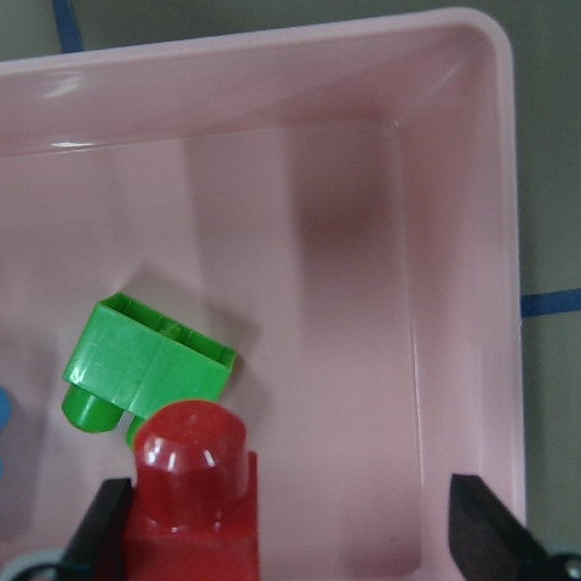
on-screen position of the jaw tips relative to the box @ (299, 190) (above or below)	below
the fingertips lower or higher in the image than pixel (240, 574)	higher
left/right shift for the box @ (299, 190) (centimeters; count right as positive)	1
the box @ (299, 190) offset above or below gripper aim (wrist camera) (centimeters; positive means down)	-10
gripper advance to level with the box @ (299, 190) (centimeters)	10
